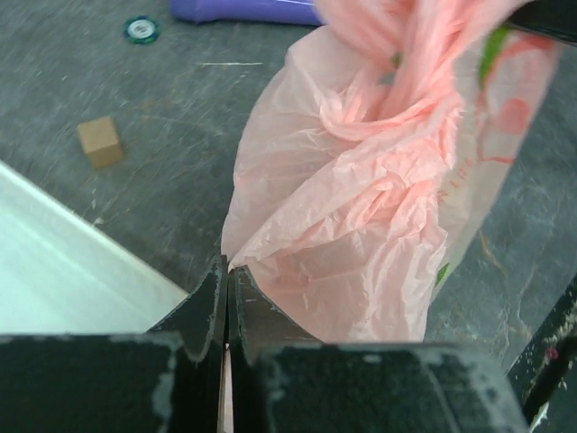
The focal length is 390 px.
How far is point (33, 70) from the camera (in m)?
0.396
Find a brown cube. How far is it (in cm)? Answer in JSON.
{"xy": [99, 139], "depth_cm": 34.0}
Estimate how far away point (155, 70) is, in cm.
40.8
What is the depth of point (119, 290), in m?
0.317
